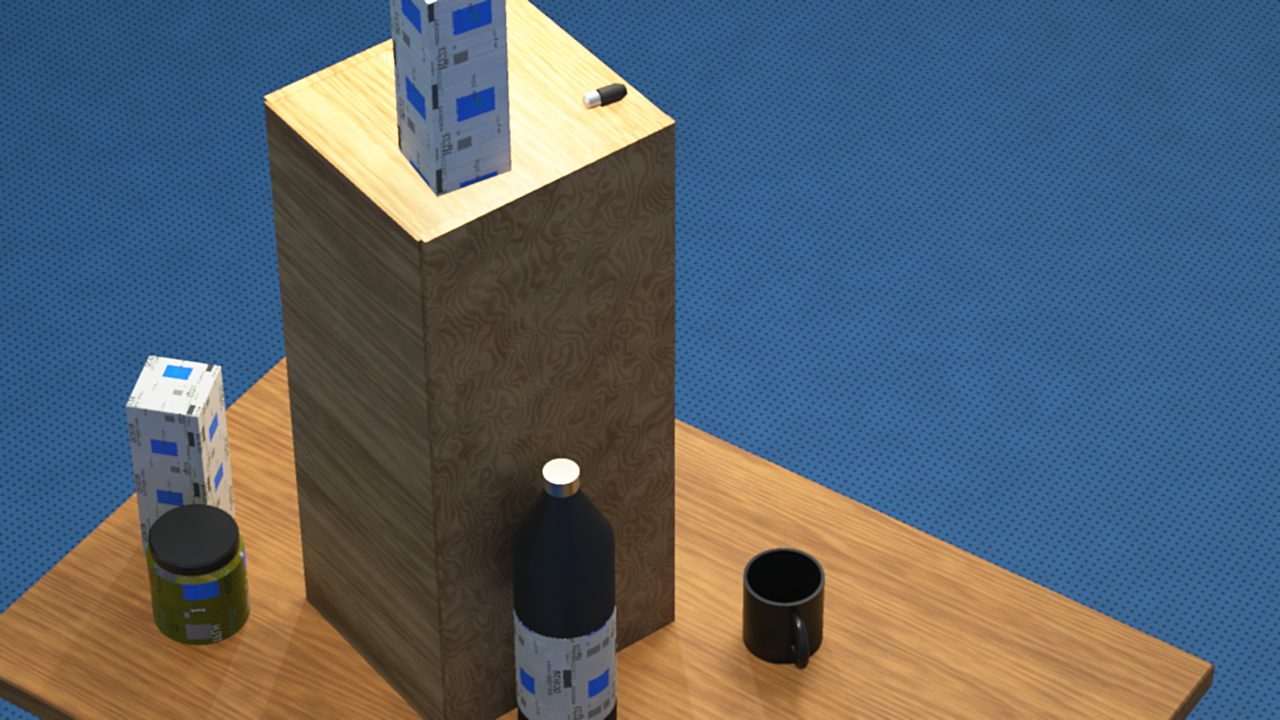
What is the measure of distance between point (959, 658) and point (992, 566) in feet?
0.401

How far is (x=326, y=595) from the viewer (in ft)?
12.264

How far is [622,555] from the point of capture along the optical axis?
3655mm

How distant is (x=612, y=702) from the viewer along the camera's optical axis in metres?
3.621

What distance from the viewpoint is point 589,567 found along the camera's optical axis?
3482mm

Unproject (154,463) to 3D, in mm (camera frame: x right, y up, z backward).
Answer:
(-438, -93, -3742)

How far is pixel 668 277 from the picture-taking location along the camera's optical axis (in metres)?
3.478

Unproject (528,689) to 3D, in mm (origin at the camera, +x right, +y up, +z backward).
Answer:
(-97, -286, -3592)

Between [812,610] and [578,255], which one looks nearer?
[578,255]

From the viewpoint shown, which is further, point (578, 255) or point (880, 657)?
point (880, 657)

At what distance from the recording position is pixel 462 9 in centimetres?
319.3

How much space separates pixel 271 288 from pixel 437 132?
1.822 meters

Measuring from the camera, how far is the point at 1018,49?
212.46 inches

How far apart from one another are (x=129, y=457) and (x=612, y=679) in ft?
4.486

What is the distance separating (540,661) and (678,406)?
1359mm

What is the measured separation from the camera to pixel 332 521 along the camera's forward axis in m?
3.653

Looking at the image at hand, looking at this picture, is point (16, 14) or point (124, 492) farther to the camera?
point (16, 14)
